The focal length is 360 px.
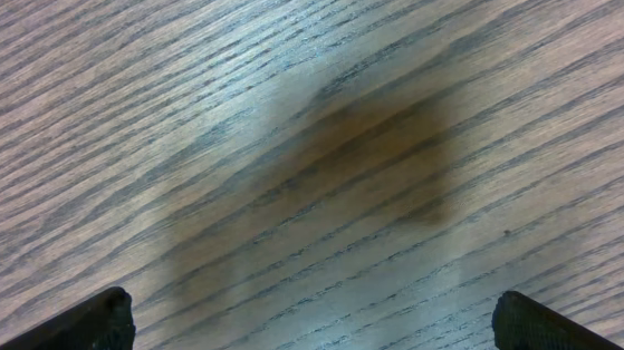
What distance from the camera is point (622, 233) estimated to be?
0.118m

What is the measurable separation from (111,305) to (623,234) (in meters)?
0.157

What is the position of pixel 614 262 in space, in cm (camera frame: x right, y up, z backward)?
(10.4, -3.0, -12.0)

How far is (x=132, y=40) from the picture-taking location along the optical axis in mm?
116

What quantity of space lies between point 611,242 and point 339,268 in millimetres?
93

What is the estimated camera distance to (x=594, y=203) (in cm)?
11.7

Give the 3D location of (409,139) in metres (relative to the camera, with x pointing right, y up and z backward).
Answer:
(0.032, 0.011, -0.117)

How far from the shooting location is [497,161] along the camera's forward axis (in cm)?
11.6

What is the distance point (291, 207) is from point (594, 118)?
101 millimetres

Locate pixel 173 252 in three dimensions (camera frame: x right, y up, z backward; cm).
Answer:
(-4.9, -2.8, -12.9)

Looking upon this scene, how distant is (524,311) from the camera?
0.265 feet

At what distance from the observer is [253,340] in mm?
135

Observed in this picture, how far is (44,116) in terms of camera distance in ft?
0.402

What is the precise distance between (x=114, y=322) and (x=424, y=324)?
0.326 ft

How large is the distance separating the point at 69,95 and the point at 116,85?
0.65 inches

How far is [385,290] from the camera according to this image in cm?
12.7

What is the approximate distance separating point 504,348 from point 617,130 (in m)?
0.079

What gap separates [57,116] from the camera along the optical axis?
0.122 meters
